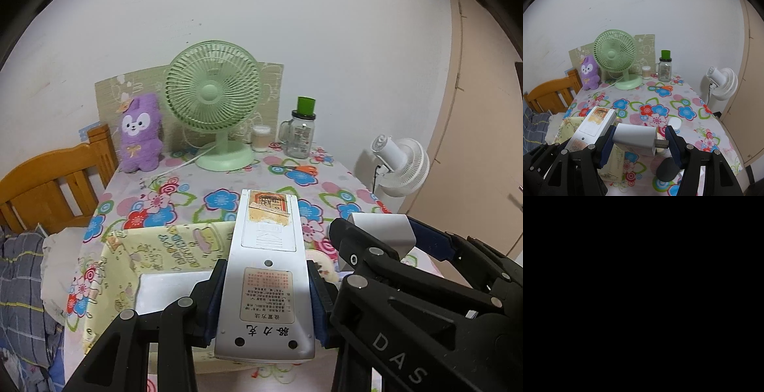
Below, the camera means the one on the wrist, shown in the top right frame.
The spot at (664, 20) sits forty-seven centimetres from the camera.
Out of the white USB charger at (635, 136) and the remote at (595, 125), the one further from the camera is the remote.
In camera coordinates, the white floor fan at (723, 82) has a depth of fifty-seven centimetres.
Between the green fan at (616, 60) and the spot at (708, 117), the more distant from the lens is the green fan at (616, 60).
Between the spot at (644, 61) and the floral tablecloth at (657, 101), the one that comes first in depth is the floral tablecloth at (657, 101).
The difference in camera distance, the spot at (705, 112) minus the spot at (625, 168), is fifteen centimetres.
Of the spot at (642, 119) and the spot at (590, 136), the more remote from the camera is the spot at (642, 119).
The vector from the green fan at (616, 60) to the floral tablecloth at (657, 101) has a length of twenty-six centimetres.
